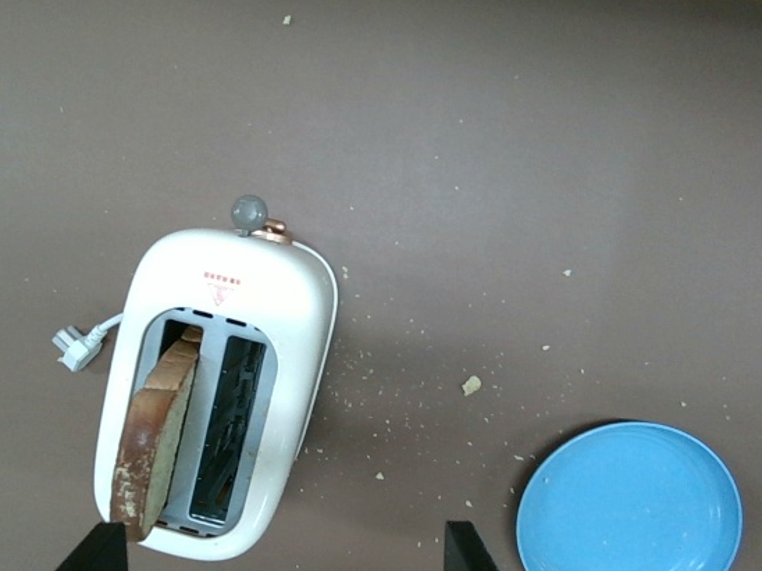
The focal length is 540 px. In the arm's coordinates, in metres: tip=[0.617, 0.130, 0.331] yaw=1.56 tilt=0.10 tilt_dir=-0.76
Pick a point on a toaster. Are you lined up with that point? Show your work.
Toaster: pixel (256, 295)
Spot straight below the gripper: (337, 336)
Gap right in the image ≈ -0.043 m
Gap up in the image ≈ 0.056 m
Image right, in the arm's axes = (cos(yaw), sin(yaw)) = (cos(1.56), sin(1.56)) = (0.011, 1.000)
Image up, in the arm's axes = (-sin(yaw), cos(yaw)) = (-1.000, 0.011)
Move = gap right × image right + gap up × image up = -0.043 × (0.011, 1.000) + 0.056 × (-1.000, 0.011) = (-0.056, -0.042) m
Target = tip + move = (0.617, 0.130) + (-0.056, -0.042) = (0.561, 0.088) m
Distance to move = √((-0.056)² + (-0.042)²) = 0.070 m
Lined up (within 0.02 m)? 0.070 ≥ 0.02, so no
